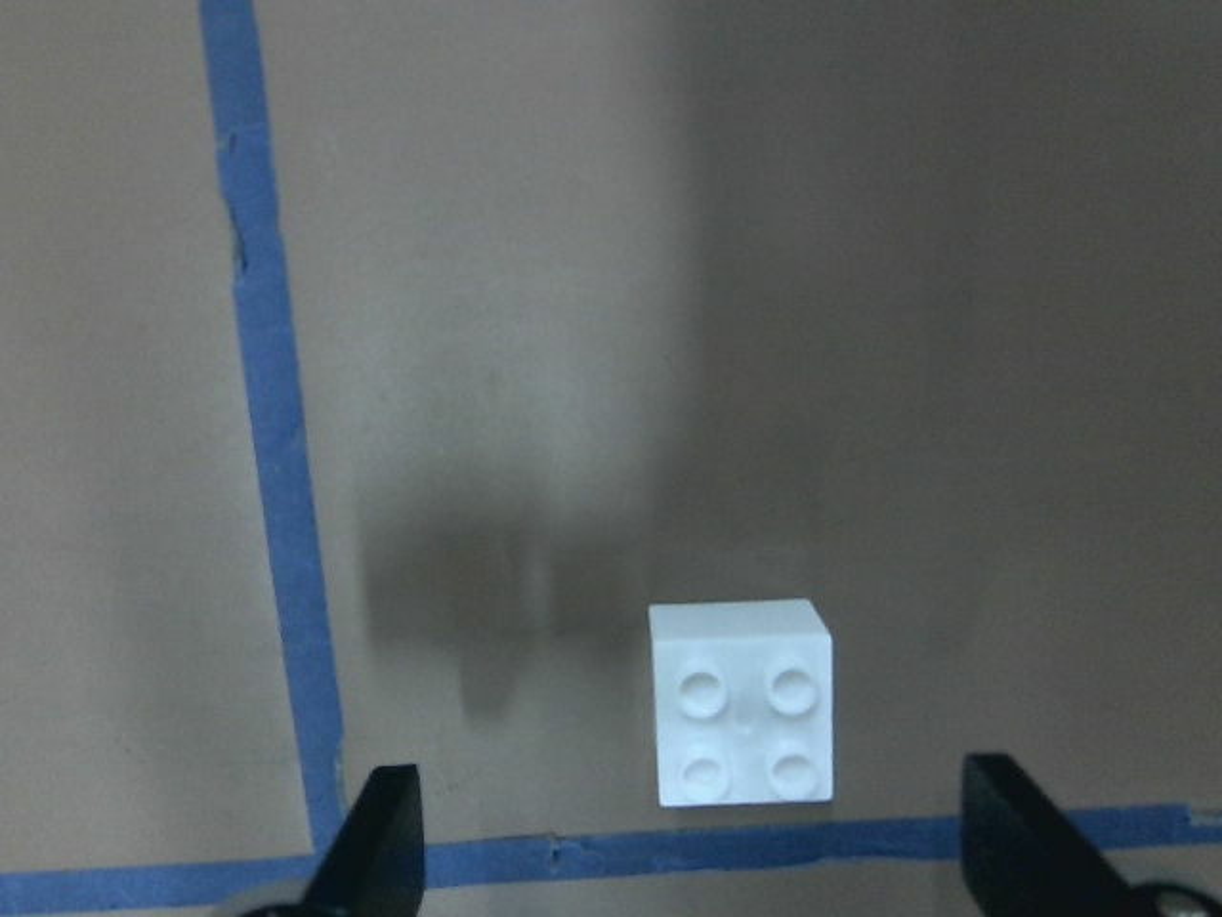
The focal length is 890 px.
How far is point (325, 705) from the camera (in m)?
0.179
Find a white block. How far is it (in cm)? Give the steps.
Location: (739, 667)
Edge pixels: (739, 602), (746, 802)
Size in the image = √((746 - 739)² + (802 - 602)²) = 200 px
Real size ≈ 3.6 cm
Distance from the camera = focal length · real size / size in the image = 890 · 3.6 / 200 = 16.0 cm
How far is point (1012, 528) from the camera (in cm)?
17.2
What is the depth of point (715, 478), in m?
0.171
